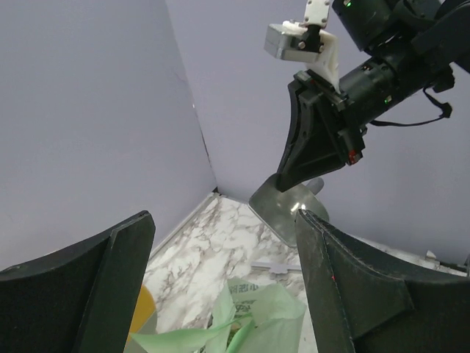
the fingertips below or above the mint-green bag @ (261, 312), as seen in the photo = above
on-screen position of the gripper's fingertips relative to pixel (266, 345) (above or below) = above
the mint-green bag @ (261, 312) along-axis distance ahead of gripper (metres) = 0.053
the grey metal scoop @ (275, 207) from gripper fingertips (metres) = 0.194
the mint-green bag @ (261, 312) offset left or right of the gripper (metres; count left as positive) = -0.047
